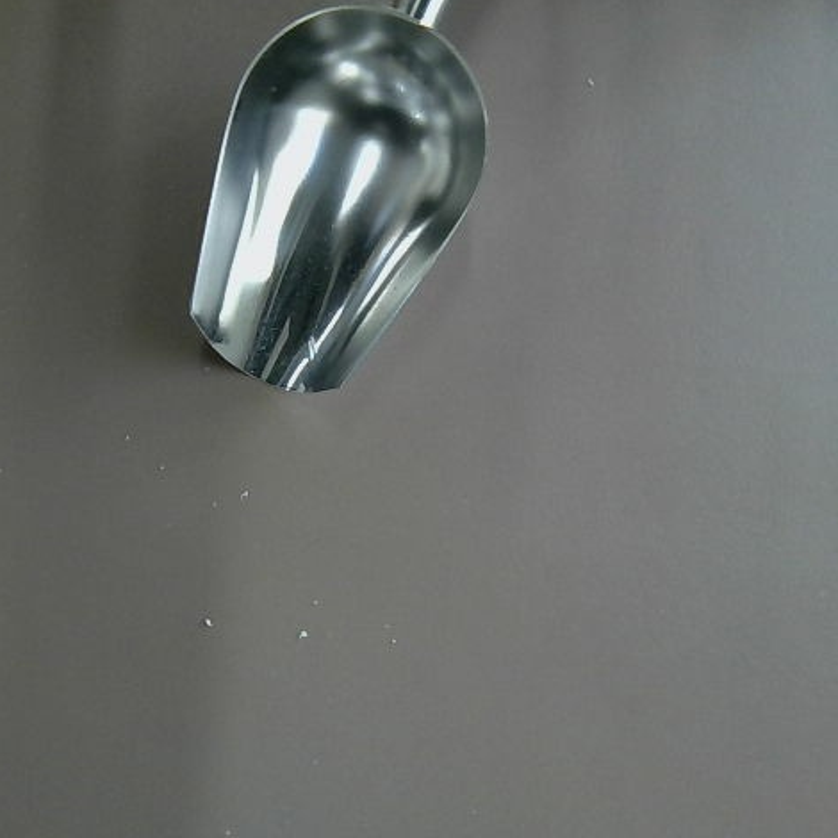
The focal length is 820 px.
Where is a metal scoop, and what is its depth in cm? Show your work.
Pixel: (337, 198)
Endpoints: (222, 144), (464, 213)
Size in the image = sqrt((464 - 222)**2 + (213 - 144)**2) = 252 px
Real size ~ 9.4 cm
Distance = focal length * real size / size in the image = 820 * 9.4 / 252 = 30.6 cm
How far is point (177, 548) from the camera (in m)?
0.341
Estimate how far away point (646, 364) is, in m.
0.349
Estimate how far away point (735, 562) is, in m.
0.349
